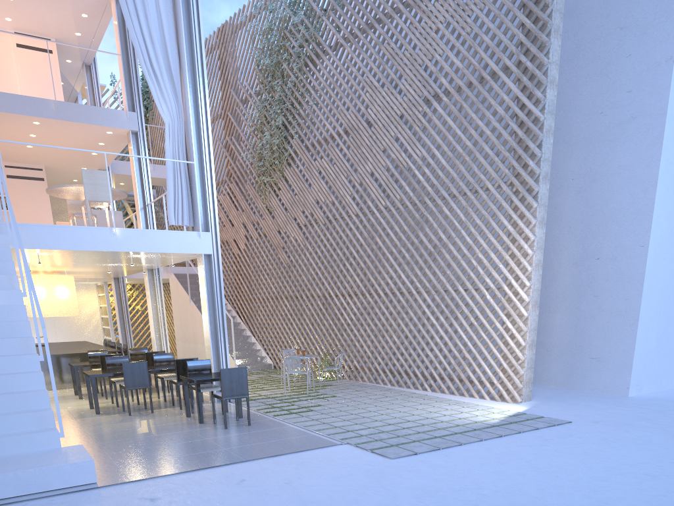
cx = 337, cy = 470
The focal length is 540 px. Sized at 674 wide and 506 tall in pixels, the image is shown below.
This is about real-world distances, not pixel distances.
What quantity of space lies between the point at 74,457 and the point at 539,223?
3.67 metres

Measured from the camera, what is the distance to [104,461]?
9.92 feet

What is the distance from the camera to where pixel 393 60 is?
186 inches

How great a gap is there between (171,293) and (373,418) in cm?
534

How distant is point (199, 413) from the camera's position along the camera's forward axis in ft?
12.9

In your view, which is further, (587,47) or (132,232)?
(587,47)

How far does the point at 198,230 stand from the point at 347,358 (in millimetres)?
2159

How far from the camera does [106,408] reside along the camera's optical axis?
4.66 meters

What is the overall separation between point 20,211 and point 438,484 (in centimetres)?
699

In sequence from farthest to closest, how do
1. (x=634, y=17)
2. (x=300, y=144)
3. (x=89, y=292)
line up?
(x=89, y=292) → (x=300, y=144) → (x=634, y=17)

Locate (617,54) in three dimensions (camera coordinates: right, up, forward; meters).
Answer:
(2.21, 3.29, 4.28)

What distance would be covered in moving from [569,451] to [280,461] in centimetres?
162

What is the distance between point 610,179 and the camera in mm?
4489

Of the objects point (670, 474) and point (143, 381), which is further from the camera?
point (143, 381)

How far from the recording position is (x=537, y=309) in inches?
171

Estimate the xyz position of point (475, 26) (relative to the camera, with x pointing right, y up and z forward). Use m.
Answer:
(1.04, 3.34, 4.08)

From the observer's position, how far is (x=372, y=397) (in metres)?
4.88

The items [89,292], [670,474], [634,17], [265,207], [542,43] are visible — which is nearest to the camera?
[670,474]

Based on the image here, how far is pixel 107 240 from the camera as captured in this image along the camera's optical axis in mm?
4025

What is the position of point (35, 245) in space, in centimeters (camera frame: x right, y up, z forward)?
(-211, 158, 380)

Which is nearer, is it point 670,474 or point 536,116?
point 670,474

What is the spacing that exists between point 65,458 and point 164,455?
1.89 ft

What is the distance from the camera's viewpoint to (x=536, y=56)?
3861 millimetres
